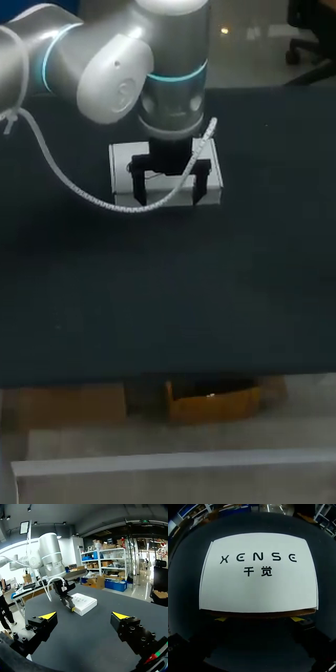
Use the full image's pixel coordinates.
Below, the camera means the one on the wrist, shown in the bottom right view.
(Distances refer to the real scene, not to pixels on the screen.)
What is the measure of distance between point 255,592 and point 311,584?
9.0 centimetres

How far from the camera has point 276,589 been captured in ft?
0.300

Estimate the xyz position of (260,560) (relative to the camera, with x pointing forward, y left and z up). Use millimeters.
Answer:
(100, -11, 40)

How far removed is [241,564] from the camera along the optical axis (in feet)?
0.333

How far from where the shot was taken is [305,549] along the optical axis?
0.097m

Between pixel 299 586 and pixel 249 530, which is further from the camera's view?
pixel 249 530

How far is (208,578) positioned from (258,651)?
0.180 m

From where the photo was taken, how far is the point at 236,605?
0.093 m

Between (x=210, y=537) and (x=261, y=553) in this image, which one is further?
(x=210, y=537)

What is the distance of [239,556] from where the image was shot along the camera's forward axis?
0.104 metres

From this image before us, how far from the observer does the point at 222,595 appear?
0.097 meters

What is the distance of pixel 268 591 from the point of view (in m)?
0.092

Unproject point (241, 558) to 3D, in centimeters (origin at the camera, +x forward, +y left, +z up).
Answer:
(10.3, 1.6, 4.5)

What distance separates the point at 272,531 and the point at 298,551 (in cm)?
11.4

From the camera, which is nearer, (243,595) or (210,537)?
(243,595)

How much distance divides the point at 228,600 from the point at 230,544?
0.094 m

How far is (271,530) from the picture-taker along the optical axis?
0.158 metres

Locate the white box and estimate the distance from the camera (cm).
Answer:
[259,584], 9.4 cm
